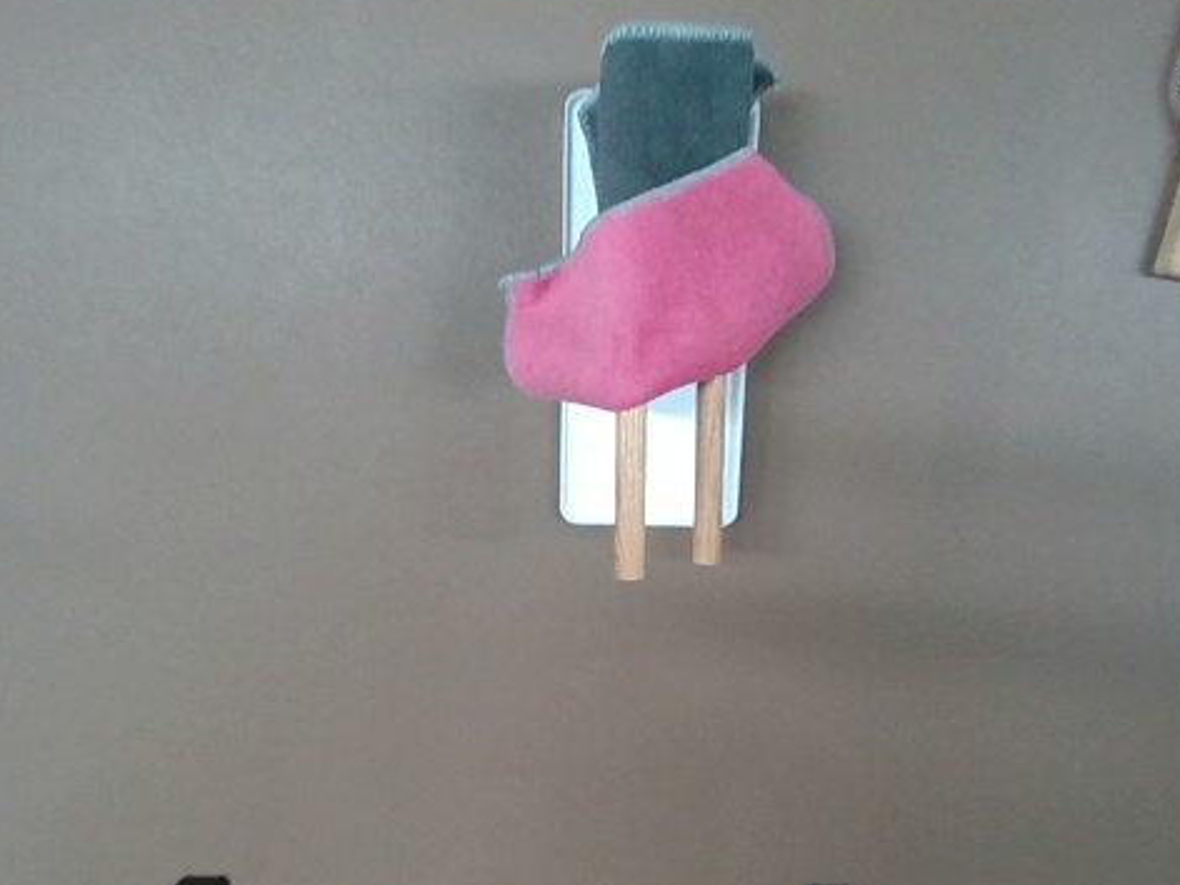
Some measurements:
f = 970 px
width across the pink cloth:
8.5cm
the pink cloth end-to-end length:
17.1cm
